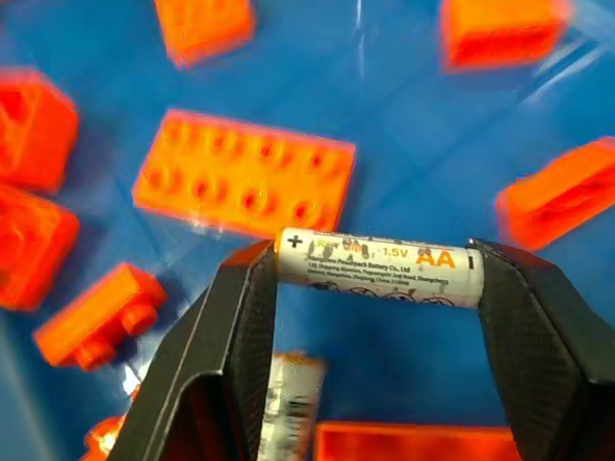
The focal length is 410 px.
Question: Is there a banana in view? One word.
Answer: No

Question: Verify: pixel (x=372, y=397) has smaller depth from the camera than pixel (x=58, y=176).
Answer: yes

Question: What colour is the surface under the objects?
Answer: The surface is blue.

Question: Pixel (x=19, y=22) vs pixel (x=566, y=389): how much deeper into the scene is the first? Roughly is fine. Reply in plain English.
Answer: Just about 12 cm.

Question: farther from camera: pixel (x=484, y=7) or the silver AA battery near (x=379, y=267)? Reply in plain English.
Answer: Farther: pixel (x=484, y=7)

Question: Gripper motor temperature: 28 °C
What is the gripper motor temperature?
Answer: The gripper motor temperature is 28 °C.

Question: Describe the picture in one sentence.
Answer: A gripper holds an AA battery above a blue surface scattered with orange toy bricks and another blurry battery-like object.

